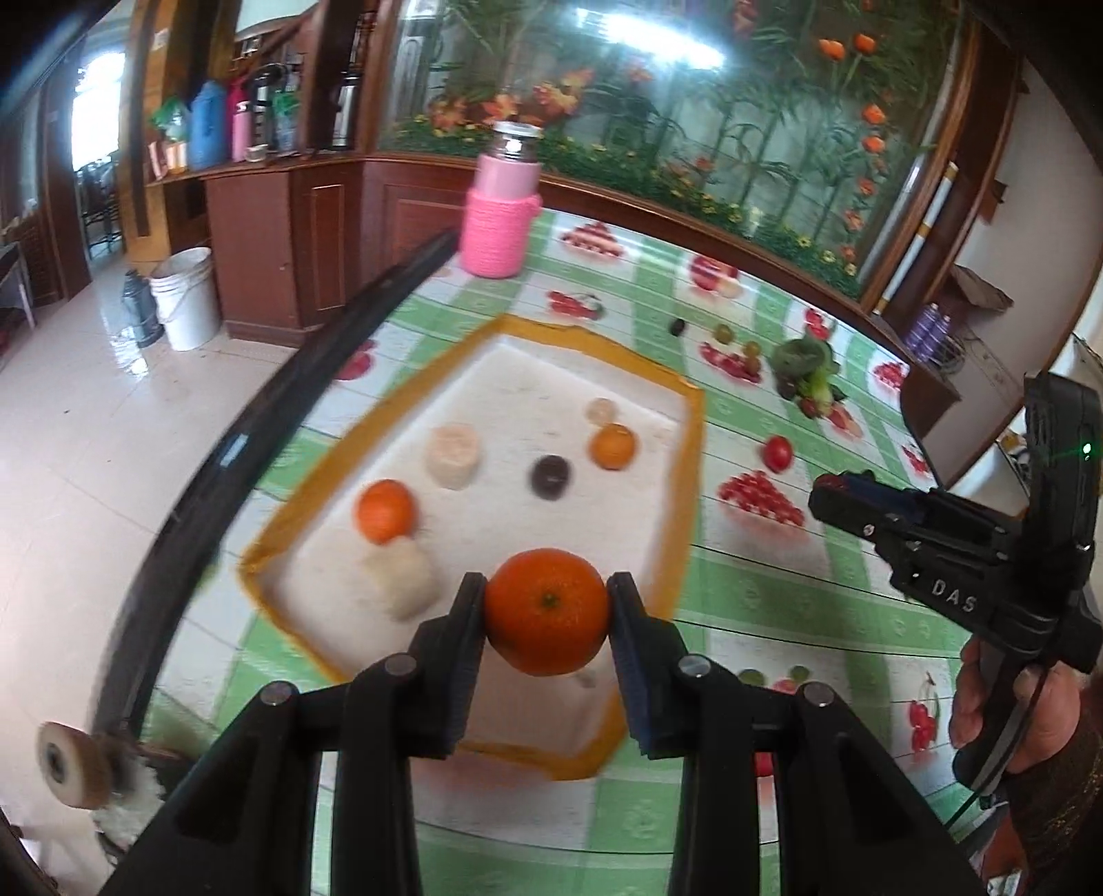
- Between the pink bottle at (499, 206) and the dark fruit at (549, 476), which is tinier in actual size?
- The dark fruit.
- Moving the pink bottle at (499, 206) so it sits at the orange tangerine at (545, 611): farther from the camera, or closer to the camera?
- Closer.
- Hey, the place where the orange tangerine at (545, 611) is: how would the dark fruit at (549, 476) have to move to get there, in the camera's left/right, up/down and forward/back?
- 0.1 inches left, 1.3 inches down, 6.3 inches back.
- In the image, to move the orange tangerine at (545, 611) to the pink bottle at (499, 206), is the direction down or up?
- Up.
